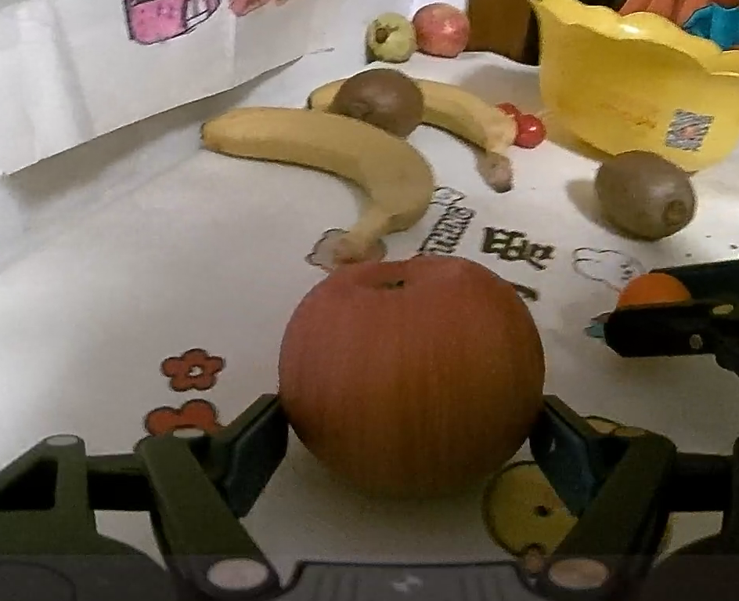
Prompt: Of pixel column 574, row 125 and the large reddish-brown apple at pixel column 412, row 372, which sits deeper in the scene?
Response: pixel column 574, row 125

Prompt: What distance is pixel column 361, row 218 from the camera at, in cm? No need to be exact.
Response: 27 cm

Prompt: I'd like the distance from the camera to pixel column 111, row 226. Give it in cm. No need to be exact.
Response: 26 cm

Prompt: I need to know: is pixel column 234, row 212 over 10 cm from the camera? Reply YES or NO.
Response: YES

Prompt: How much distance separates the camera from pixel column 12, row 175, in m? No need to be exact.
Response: 0.22 m

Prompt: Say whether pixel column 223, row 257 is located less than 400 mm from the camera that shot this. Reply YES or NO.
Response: YES

